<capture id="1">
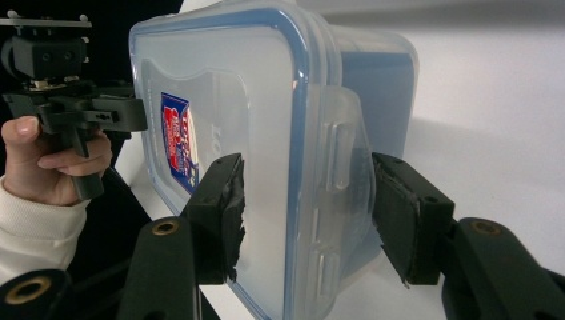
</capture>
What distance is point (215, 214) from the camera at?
Roughly 7.1 cm.
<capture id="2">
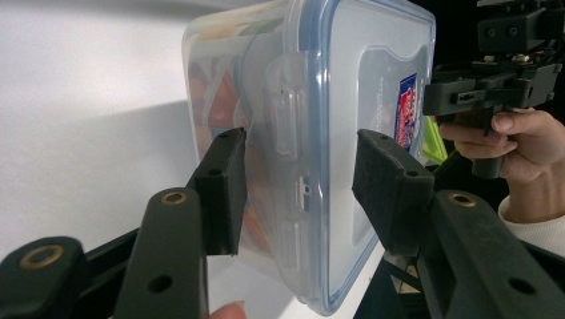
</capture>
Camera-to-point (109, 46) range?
14.2 cm from the camera.
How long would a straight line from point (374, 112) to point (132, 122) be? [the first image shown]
Around 17.6 cm, point to point.
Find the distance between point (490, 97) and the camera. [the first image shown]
Roughly 14.1 cm.
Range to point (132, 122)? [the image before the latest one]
21.2 cm, roughly.
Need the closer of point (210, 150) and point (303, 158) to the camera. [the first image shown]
The closer one is point (303, 158).
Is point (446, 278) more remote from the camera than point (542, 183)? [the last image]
No
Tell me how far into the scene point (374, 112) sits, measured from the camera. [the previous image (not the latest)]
Around 11.4 cm.
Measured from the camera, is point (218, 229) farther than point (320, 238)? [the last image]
No
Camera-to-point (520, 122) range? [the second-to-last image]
I'd say 13.1 cm.
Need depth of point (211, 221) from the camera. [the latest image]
Approximately 8.3 cm.
